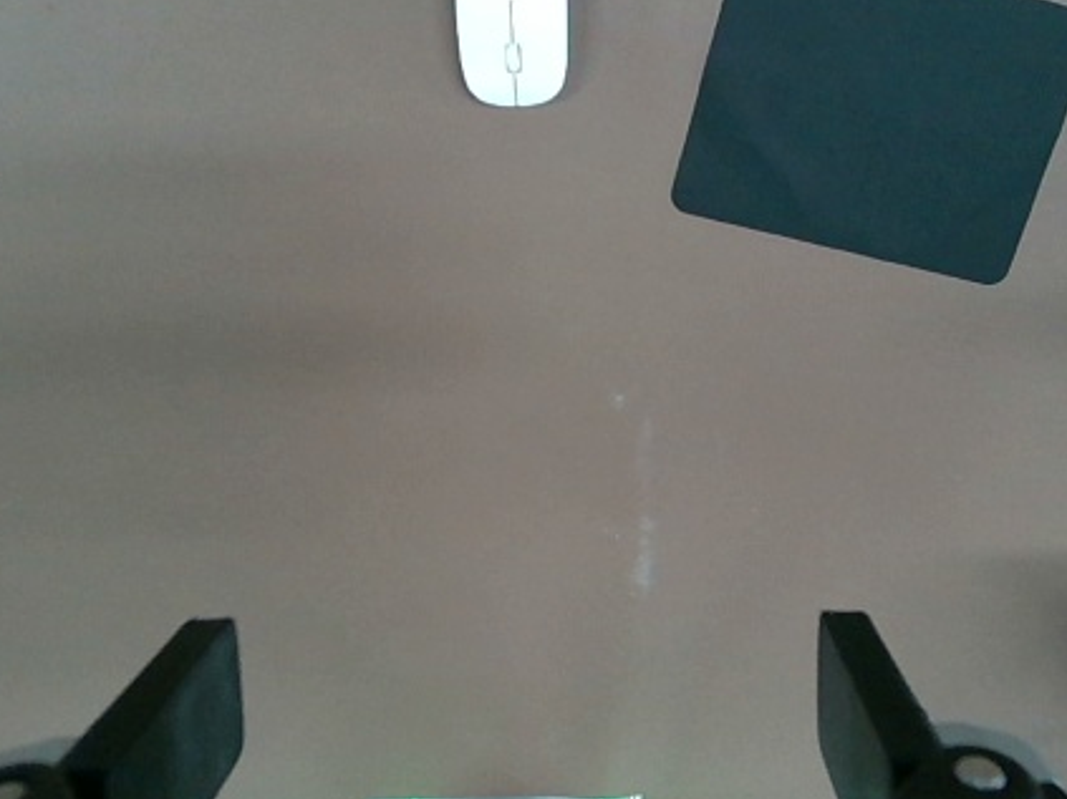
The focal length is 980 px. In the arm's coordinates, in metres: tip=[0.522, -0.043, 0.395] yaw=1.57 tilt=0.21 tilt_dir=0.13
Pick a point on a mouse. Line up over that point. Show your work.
Mouse: pixel (513, 13)
Where the gripper would land: (556, 167)
Gap right in the image ≈ -0.020 m
Gap up in the image ≈ 0.085 m
Image right, in the arm's axes = (cos(yaw), sin(yaw)) = (cos(1.57), sin(1.57)) = (0.001, 1.000)
Image up, in the arm's axes = (-sin(yaw), cos(yaw)) = (-1.000, 0.001)
Move = gap right × image right + gap up × image up = -0.020 × (0.001, 1.000) + 0.085 × (-1.000, 0.001) = (-0.085, -0.020) m
New position = tip + move = (0.522, -0.043) + (-0.085, -0.020) = (0.437, -0.063) m
Distance to move = √((-0.085)² + (-0.020)²) = 0.087 m
Lined up to begin with (within 0.02 m)? 0.087 ≥ 0.02, so no
